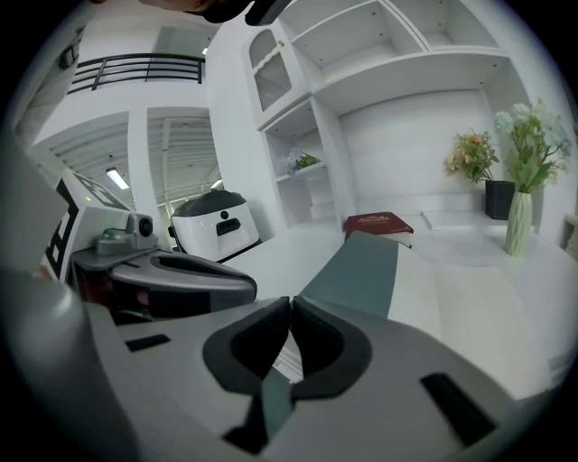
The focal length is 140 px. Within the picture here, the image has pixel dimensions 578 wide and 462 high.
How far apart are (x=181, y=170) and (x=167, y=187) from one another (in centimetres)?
112.9

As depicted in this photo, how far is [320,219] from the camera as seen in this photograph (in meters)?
0.73

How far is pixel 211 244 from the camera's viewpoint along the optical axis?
0.75 metres

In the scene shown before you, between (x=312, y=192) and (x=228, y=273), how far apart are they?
29.09 inches

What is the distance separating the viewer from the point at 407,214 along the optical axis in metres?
0.48

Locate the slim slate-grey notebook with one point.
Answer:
(361, 270)

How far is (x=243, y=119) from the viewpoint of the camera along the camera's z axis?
3.081 feet

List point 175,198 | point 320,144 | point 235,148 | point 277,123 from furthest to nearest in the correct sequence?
point 175,198, point 235,148, point 320,144, point 277,123

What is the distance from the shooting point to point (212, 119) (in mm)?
1290

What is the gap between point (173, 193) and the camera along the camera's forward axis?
3957 mm

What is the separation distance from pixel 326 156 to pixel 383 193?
0.33m

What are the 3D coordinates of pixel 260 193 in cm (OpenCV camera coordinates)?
(-25.6, -31.4, 109.5)

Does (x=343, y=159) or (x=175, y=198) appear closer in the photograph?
(x=343, y=159)

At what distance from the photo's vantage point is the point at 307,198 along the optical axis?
77.7cm

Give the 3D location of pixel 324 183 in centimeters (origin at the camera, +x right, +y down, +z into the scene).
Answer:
(18.1, -25.9, 70.6)

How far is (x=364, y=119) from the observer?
47.0 cm

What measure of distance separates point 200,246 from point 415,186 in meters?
1.13

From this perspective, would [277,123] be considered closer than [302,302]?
No
